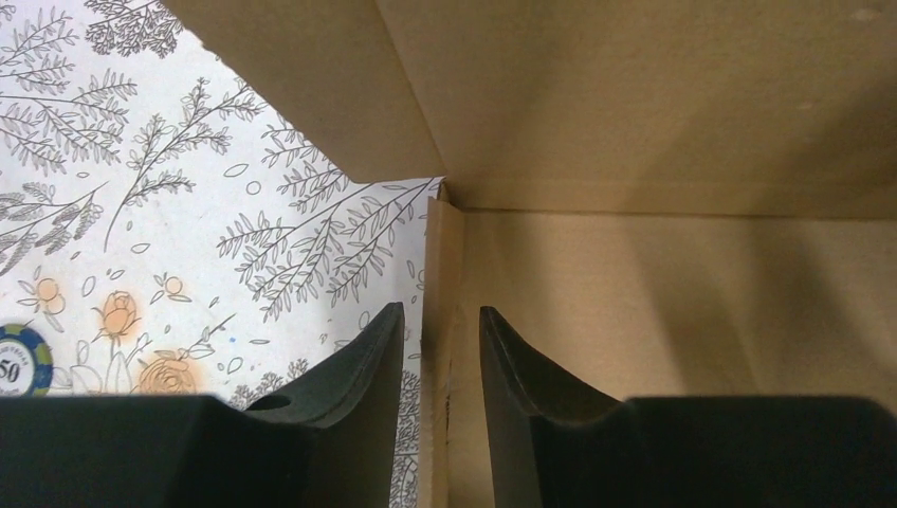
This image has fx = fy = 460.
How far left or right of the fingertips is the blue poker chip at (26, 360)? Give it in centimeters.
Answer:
18.7 left
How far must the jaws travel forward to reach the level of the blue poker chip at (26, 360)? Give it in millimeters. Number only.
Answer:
13
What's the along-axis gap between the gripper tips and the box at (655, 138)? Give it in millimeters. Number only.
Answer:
7
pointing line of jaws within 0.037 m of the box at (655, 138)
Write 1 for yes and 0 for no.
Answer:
0
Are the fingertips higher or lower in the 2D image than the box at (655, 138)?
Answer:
lower
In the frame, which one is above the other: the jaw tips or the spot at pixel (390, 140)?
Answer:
the spot at pixel (390, 140)
